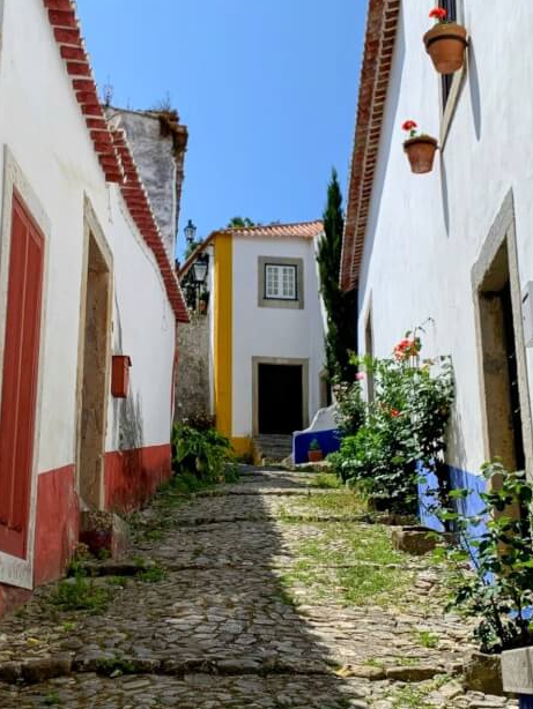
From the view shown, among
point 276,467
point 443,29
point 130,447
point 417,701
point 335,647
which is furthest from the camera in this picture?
point 276,467

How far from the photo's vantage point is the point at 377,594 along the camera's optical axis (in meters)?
6.37

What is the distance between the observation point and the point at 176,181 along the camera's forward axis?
59.9ft

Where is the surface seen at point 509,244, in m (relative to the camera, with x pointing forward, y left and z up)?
(4.96, -1.17, 0.53)

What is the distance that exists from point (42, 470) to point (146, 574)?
48.8 inches

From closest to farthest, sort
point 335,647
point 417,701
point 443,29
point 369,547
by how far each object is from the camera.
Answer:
point 417,701 → point 335,647 → point 443,29 → point 369,547

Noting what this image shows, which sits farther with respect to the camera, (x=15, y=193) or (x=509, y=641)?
(x=15, y=193)

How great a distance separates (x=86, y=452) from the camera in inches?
348

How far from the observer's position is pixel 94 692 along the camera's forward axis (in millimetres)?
4385

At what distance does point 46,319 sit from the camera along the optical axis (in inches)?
266

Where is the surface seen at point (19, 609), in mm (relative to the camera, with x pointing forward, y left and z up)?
(5795, 1438, -1478)

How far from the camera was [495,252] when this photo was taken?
552 centimetres

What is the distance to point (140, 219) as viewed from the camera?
1151cm

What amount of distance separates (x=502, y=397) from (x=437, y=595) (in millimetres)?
1268

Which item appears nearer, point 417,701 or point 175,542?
point 417,701

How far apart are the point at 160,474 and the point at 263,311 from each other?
11.8 meters

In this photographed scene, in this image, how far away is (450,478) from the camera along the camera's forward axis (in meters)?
7.76

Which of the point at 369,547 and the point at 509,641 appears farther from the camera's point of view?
the point at 369,547

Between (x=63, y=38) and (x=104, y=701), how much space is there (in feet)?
15.8

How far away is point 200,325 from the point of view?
25465 mm

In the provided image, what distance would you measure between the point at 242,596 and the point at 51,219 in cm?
287

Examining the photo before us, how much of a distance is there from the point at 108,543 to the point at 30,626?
2394 millimetres

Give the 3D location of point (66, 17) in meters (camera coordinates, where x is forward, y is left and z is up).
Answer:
(6.99, 1.40, 2.34)
